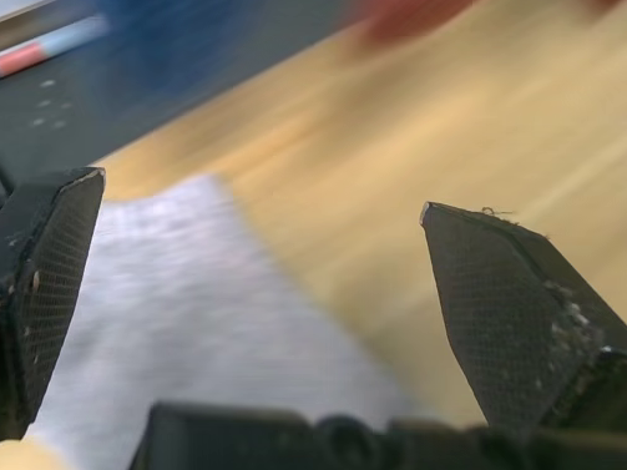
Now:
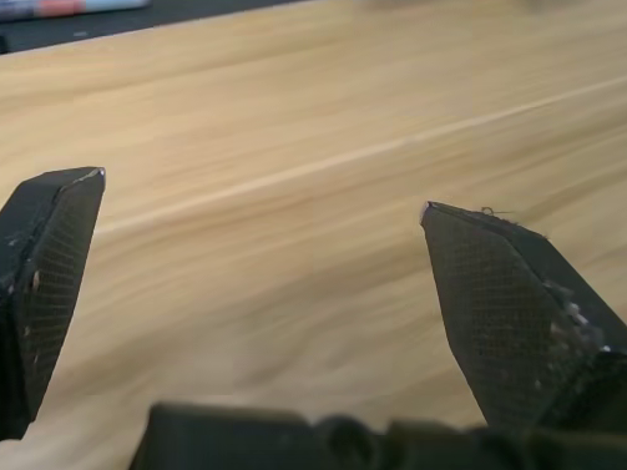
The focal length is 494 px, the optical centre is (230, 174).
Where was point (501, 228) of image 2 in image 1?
on the gripper
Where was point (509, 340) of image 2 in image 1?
on the gripper
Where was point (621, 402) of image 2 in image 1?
on the gripper
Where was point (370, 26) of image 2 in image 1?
[355, 54]
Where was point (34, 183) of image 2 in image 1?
on the gripper
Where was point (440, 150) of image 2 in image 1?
hidden
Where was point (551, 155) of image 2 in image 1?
out of view
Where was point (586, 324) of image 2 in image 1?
on the gripper
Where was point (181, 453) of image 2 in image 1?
on the gripper
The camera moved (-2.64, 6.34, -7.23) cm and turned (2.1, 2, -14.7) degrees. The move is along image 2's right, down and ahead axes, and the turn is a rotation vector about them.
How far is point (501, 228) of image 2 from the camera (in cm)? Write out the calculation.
In image 1: it moves with the camera, so can't triangulate
Depth by eye ~ 8.2 cm
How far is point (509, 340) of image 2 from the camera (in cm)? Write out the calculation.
In image 1: it moves with the camera, so can't triangulate
Depth by eye ~ 7.5 cm
